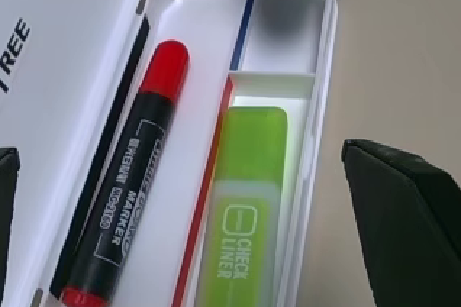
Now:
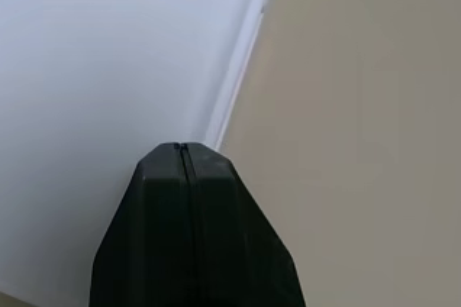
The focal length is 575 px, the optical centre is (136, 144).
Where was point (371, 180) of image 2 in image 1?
hidden
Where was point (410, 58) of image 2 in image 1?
hidden
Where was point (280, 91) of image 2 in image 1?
[314, 239]
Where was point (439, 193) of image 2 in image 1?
out of view
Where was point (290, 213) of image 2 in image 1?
out of view
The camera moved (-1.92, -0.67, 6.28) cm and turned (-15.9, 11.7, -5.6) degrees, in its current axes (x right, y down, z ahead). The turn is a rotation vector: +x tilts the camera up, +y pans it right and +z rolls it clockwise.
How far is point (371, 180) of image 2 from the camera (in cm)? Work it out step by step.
In image 1: hidden, so can't triangulate
Depth ~ 14.6 cm
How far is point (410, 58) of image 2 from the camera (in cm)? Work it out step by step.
In image 1: hidden, so can't triangulate
Depth ~ 15.5 cm
